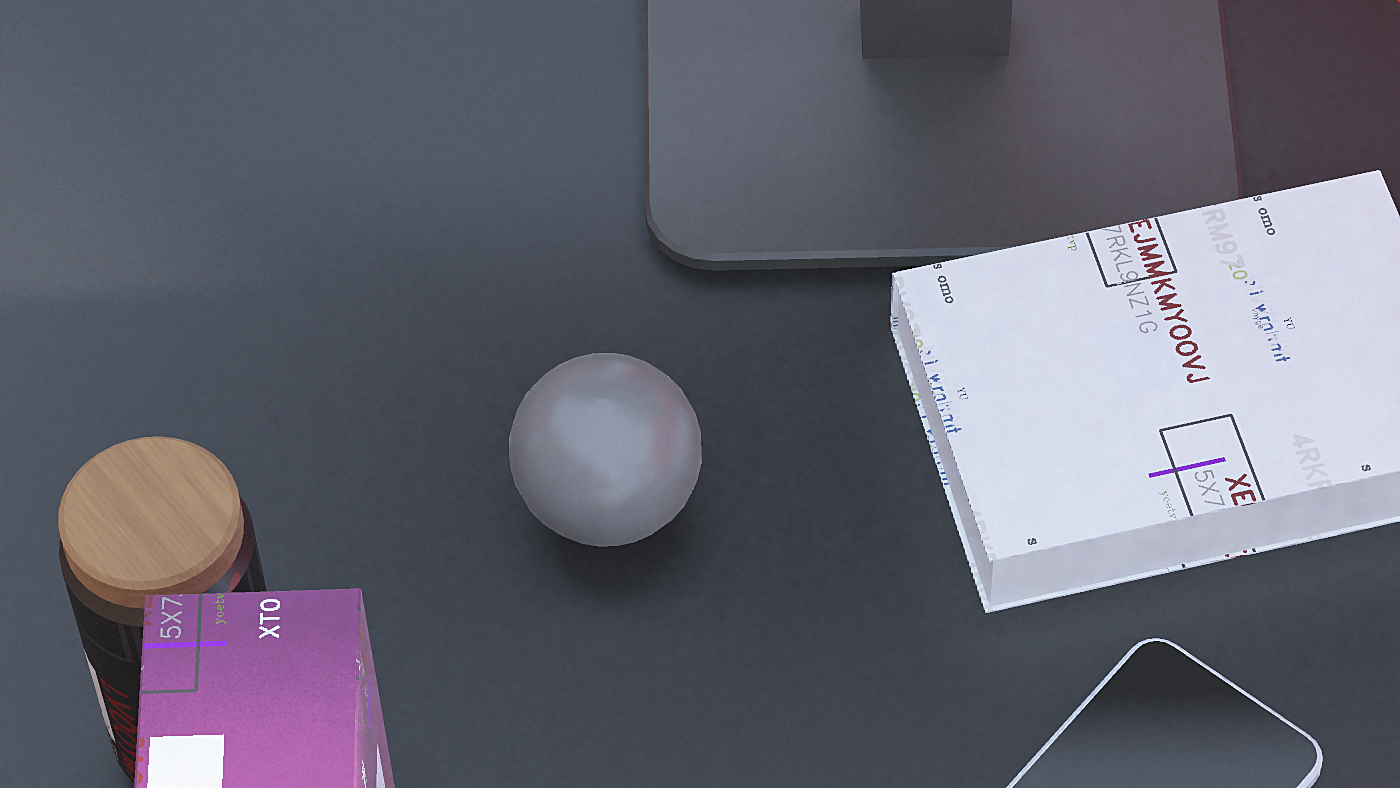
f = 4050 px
the book depth from viewpoint	1.4 m
distance camera to the ball	1.4 m
